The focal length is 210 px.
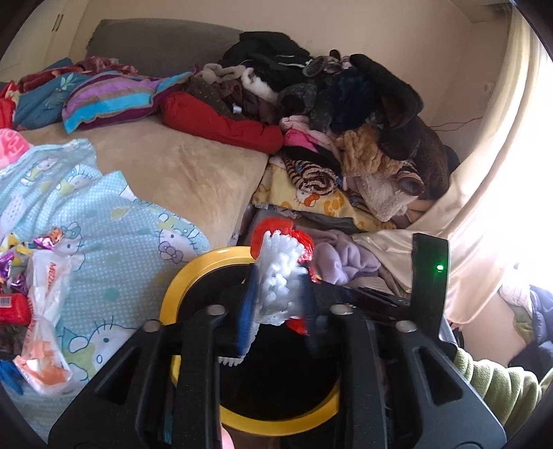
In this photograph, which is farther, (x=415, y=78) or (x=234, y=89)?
(x=415, y=78)

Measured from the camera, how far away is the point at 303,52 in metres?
0.899

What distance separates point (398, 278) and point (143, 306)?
734 mm

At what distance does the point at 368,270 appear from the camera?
624 mm

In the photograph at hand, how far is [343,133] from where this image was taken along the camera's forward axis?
2.412ft

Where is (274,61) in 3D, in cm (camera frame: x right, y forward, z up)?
(-0.9, 76.1, 71.0)

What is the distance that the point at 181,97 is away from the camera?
0.636 m

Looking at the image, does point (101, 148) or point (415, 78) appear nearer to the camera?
point (101, 148)

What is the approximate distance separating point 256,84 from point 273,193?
1.561ft

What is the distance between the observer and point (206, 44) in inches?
39.49

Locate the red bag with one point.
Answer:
(300, 241)

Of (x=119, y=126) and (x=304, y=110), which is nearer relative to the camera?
(x=119, y=126)

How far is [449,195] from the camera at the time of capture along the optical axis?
0.722 meters

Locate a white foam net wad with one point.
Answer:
(280, 283)

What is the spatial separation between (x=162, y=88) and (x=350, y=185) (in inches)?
35.06

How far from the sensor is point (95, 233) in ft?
0.753

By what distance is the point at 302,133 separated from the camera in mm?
814

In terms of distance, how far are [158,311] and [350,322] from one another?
0.240 meters

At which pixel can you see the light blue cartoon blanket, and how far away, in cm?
[114, 249], 23.0 cm

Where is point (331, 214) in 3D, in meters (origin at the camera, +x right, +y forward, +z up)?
(0.226, 0.856, 0.022)
